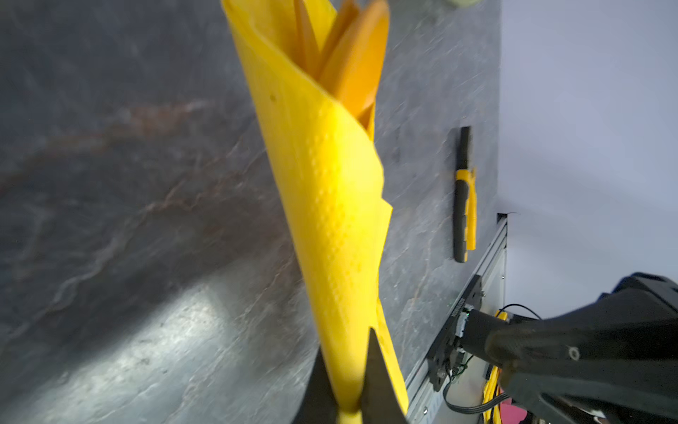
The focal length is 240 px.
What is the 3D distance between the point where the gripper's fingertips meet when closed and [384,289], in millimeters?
143

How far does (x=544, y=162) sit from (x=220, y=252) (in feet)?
1.946

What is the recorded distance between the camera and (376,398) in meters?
0.062

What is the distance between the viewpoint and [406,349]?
0.274 metres

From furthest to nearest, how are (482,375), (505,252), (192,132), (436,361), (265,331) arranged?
(505,252)
(482,375)
(436,361)
(265,331)
(192,132)

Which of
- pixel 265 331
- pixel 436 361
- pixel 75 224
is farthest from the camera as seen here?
pixel 436 361

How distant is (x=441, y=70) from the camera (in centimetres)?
26.9

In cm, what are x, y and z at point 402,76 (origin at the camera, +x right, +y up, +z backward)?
(5.4, 11.2, -21.7)

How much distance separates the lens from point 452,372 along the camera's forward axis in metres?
0.373

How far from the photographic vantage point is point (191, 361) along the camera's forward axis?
0.382 feet

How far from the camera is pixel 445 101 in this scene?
0.282m

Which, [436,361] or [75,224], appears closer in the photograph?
[75,224]

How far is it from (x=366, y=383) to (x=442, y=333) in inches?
12.89

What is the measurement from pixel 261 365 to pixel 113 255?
9.7cm

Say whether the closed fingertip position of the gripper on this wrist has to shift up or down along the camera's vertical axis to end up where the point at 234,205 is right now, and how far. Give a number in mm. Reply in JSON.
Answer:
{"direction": "up", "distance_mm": 53}

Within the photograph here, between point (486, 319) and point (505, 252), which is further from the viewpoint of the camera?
point (505, 252)

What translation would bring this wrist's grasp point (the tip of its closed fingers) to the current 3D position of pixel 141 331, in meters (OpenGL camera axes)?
(-0.085, 0.002, -0.007)

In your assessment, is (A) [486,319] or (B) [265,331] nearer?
(B) [265,331]

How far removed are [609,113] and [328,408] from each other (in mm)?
594

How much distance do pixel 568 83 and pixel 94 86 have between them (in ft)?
1.978

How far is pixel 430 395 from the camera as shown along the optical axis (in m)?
0.332

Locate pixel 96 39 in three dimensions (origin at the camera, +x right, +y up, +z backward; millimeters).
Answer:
(-88, 56, -84)

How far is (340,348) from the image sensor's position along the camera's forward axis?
2.45 inches

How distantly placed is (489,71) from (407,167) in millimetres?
285

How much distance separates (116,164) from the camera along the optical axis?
91 mm

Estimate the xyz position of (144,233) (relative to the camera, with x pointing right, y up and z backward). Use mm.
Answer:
(-83, -10, -99)

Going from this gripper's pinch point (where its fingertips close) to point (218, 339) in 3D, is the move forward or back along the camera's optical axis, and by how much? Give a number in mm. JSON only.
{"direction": "forward", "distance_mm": 30}
